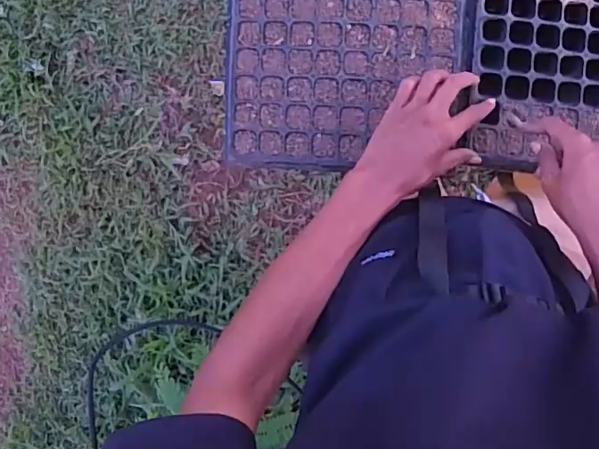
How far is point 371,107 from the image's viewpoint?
0.604 meters

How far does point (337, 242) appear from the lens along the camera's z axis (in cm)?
48.4

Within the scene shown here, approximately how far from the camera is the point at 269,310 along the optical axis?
0.437m

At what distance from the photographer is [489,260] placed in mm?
419

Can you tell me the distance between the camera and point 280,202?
1.471 m

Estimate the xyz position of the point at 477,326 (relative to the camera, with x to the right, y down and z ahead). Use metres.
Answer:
(0.112, 0.067, 0.332)

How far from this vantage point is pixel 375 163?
528mm

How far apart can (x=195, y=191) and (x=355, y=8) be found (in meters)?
1.018

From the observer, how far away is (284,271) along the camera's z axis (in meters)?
0.462

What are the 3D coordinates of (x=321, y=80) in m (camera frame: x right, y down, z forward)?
(0.022, -0.162, 0.606)

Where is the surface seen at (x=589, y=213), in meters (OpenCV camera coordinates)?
(0.248, -0.007, 0.426)

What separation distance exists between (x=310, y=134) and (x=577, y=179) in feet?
0.996

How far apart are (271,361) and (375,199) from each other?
184 mm

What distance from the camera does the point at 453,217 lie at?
494mm

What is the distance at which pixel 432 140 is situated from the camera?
0.517m
